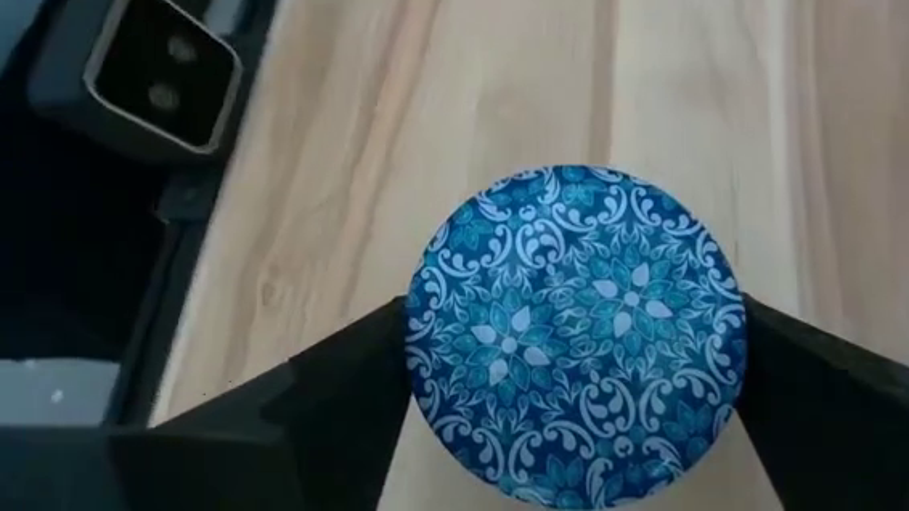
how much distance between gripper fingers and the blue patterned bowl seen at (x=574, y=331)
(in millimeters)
Approximately 17mm.
